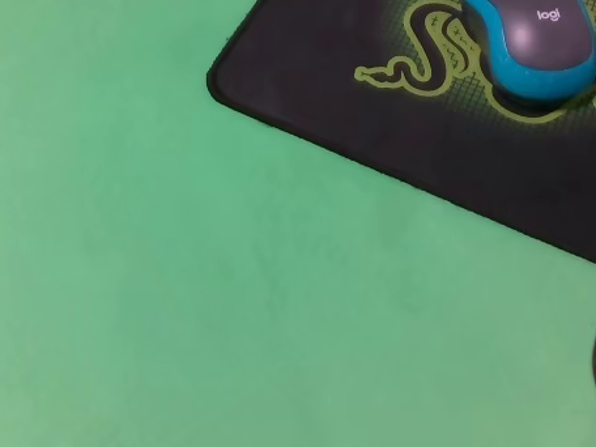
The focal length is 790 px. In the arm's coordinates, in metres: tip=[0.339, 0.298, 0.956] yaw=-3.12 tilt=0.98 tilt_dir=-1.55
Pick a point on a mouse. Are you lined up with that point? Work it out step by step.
Mouse: pixel (527, 15)
Going straight down, the gripper lands: below the picture
Offset right in the picture: about 0.143 m
Offset up in the picture: about 0.227 m
Picture right, in the arm's axes = (cos(yaw), sin(yaw)) = (cos(-3.12), sin(-3.12)) = (-1.000, -0.022)
Picture up, in the arm's axes = (-sin(yaw), cos(yaw)) = (0.022, -1.000)
Move = offset right * picture right + offset up * picture up = 0.143 * (-1.000, -0.022) + 0.227 * (0.022, -1.000) = (-0.138, -0.230) m
Target = tip + move = (0.339, 0.298) + (-0.138, -0.230) = (0.201, 0.068) m
Length of the move = sqrt((-0.138)^2 + (-0.230)^2) = 0.268 m
Lined up (within 0.02 m)? 0.268 >= 0.02, so no
